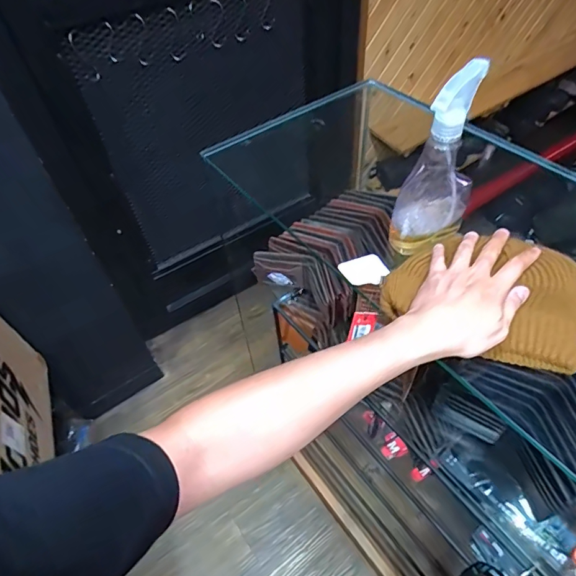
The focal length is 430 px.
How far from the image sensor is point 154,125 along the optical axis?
1364 mm

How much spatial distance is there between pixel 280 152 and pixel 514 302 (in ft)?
4.19

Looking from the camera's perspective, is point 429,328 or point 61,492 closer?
point 61,492

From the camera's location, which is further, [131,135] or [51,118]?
[131,135]

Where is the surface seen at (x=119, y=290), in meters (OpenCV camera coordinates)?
(-0.620, 0.008, 1.574)

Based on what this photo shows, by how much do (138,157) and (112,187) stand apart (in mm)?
133

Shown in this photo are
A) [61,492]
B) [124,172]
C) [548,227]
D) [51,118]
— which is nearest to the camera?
[61,492]

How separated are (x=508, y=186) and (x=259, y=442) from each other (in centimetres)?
220.4

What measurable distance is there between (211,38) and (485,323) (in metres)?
1.17

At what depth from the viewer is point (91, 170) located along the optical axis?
136.1cm

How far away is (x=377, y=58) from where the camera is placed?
1.57m

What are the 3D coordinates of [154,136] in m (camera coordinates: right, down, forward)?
(-0.437, -0.498, 1.405)

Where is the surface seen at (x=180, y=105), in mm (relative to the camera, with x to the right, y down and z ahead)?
(-340, -576, 1352)

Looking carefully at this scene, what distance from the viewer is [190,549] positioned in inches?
54.71

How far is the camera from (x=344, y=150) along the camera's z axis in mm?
1656

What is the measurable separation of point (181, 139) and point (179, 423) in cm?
129.9

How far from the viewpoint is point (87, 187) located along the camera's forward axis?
1398 mm

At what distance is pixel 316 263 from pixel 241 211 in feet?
3.19

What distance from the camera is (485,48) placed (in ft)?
6.09

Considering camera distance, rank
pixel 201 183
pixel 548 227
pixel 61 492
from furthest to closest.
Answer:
1. pixel 548 227
2. pixel 201 183
3. pixel 61 492

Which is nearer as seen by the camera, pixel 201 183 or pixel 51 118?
pixel 51 118

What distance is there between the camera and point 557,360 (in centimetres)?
42.3

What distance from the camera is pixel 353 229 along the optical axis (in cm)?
87.0
